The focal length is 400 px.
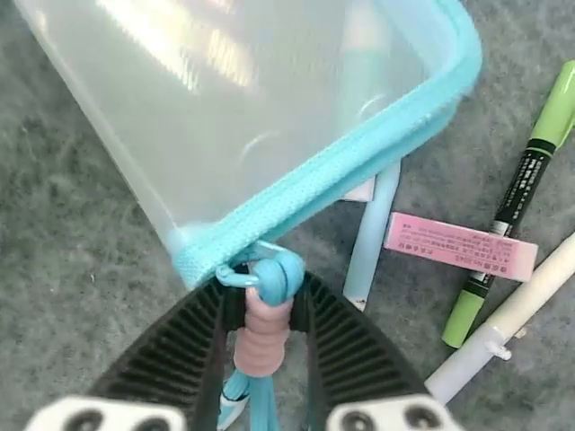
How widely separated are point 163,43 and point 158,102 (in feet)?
0.078

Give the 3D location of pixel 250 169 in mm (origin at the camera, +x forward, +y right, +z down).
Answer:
(164, -19, -19)

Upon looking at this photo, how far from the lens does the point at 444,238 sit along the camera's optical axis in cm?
16.8

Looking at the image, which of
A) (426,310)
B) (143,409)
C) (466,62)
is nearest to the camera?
(143,409)

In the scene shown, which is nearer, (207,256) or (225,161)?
(207,256)

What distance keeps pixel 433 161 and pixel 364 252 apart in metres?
0.055

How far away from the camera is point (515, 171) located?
190mm

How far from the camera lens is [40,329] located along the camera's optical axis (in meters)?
0.165

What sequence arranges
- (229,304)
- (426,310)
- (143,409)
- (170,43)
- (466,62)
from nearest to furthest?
(143,409)
(229,304)
(466,62)
(170,43)
(426,310)

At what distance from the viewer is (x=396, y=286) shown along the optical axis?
18.4cm

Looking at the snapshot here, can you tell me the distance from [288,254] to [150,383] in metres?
0.053

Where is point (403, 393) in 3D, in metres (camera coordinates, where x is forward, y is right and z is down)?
(0.081, 0.021, 0.035)

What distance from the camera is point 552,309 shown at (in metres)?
0.193

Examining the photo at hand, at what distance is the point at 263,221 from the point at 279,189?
0.037ft

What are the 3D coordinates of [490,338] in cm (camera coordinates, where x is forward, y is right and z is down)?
(17.8, 8.5, 5.4)

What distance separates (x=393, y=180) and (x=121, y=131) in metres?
0.115

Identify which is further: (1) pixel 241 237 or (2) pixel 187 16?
(2) pixel 187 16

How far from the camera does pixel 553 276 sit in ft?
0.606

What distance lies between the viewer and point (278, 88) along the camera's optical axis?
0.166 metres

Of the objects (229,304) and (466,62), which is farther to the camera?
(466,62)

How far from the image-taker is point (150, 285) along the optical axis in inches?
6.69

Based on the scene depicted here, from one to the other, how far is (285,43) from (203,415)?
14.0cm

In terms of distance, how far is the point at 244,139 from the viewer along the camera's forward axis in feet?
0.539
